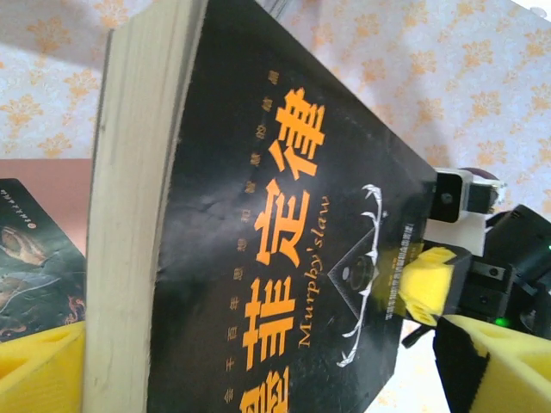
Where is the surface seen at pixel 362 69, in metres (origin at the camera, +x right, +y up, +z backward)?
(0.194, 0.293, -0.715)

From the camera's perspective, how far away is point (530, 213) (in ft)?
0.992

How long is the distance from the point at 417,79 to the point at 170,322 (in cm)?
73.8

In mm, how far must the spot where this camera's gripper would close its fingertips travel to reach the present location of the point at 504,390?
53

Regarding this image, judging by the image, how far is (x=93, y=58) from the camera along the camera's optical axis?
20.66 inches

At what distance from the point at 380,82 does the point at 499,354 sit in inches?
28.48

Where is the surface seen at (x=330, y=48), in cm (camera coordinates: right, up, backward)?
(12.8, 34.6, -73.5)

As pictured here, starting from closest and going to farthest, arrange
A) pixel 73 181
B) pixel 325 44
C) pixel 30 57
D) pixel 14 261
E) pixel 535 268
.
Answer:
pixel 14 261
pixel 535 268
pixel 73 181
pixel 30 57
pixel 325 44

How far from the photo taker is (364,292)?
154 mm

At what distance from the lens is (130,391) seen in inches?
2.68

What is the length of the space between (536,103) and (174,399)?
760 mm

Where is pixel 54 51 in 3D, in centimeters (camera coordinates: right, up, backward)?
(-30.5, 22.0, -47.2)

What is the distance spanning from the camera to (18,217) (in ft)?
0.798

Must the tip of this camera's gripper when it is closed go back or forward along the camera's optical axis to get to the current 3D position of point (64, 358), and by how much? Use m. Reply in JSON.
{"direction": "back", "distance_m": 0.020}

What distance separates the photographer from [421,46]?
66.3 centimetres

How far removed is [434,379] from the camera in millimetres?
764

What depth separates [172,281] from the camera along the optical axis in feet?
0.223

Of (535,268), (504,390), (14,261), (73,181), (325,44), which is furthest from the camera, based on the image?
(325,44)

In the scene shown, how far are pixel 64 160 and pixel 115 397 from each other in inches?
13.84

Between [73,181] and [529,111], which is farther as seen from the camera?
[529,111]

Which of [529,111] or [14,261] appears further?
[529,111]

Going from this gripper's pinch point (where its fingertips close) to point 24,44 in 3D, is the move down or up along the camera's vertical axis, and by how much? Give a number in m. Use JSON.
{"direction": "up", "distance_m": 0.247}

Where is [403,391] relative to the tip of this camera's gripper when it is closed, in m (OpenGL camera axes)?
(0.313, -0.405, -0.705)

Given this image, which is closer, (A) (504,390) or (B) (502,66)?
(A) (504,390)

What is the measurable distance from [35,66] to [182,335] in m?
0.549

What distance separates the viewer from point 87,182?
35.1 cm

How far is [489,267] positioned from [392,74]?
1.804 feet
